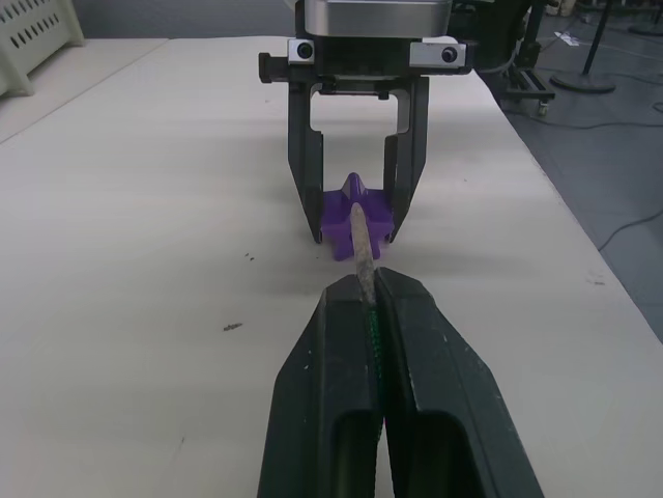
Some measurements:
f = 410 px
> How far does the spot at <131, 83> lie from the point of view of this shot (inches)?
It's about 16.5 in away.
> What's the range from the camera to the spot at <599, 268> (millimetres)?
Depth: 189 mm.
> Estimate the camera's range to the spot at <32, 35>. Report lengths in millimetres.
That's 412 mm.
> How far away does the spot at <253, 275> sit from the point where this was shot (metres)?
It's about 0.188 m away.
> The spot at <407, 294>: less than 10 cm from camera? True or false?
true
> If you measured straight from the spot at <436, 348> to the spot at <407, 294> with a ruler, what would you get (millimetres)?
I get 14 mm.
